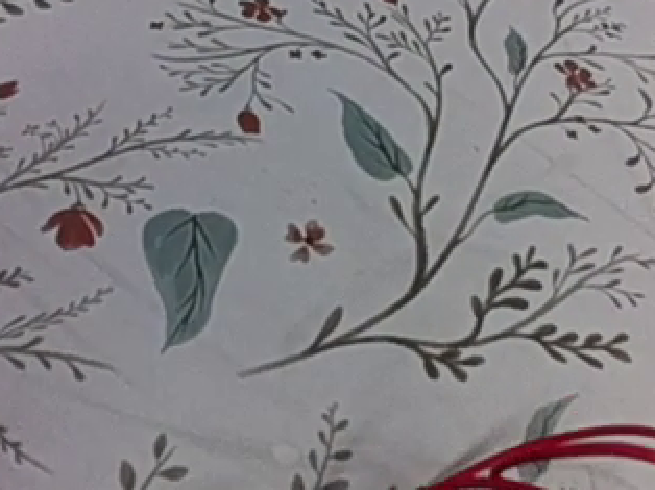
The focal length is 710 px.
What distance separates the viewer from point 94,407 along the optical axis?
11.8 cm

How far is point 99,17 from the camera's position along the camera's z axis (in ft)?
0.60

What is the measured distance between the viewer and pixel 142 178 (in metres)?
0.15

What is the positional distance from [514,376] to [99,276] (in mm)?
86

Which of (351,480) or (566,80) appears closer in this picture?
(351,480)

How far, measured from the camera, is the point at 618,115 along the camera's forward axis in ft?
0.70

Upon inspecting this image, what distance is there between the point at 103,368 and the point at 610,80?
19.0 cm

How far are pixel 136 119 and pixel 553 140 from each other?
11.5cm

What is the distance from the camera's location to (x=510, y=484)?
0.12 meters

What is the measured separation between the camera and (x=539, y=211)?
17.5 cm

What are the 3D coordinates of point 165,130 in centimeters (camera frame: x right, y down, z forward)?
(-3.8, -2.7, 16.3)

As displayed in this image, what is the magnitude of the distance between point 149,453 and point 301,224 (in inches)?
2.42

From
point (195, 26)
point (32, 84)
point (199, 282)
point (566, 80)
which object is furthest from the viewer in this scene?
point (566, 80)

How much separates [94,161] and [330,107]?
63 millimetres

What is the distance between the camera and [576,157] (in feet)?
0.64

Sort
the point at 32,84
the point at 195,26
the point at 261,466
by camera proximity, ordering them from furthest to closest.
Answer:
1. the point at 195,26
2. the point at 32,84
3. the point at 261,466

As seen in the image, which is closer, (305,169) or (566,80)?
(305,169)

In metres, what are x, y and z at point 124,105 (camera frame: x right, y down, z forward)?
(-0.050, -0.033, 0.166)

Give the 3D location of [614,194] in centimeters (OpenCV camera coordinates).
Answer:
(8.0, -1.4, 18.7)

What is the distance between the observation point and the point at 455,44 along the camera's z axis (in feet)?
0.71

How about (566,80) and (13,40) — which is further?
(566,80)

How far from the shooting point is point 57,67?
0.17 metres

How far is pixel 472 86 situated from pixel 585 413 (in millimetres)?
105
